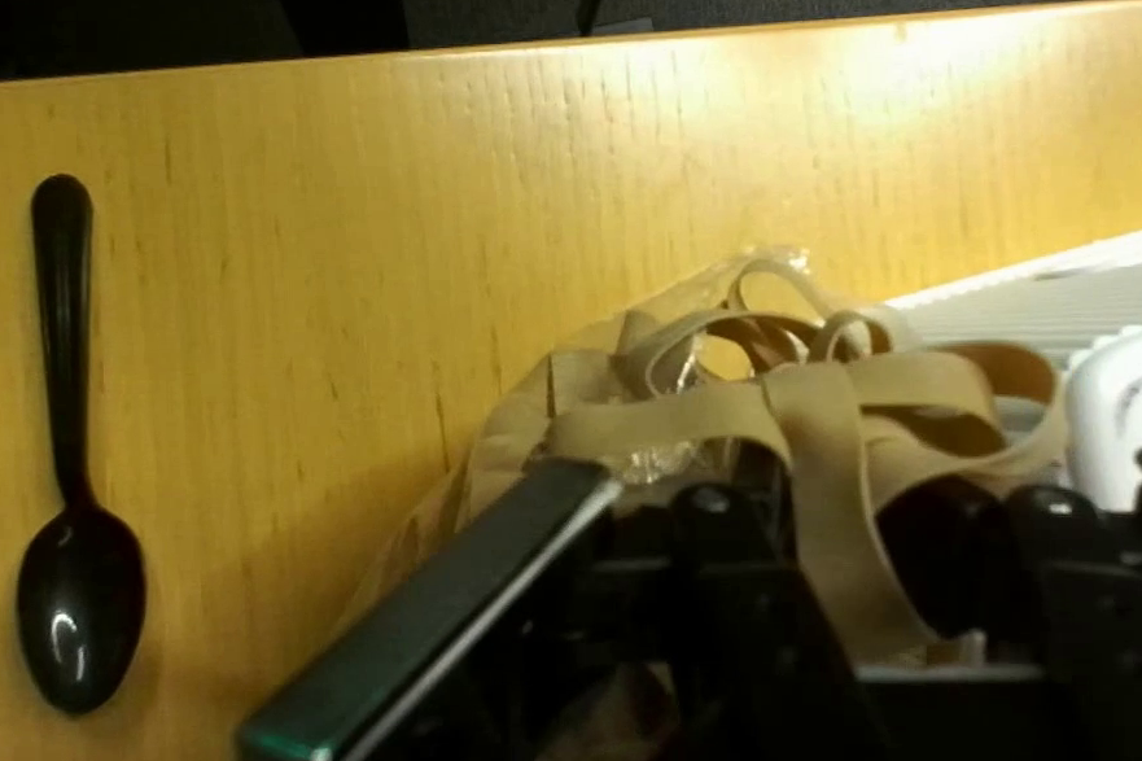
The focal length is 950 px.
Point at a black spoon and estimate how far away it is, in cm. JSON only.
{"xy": [69, 444], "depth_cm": 28.8}
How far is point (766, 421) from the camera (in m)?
0.149
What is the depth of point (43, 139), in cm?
29.9
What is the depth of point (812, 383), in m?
0.153
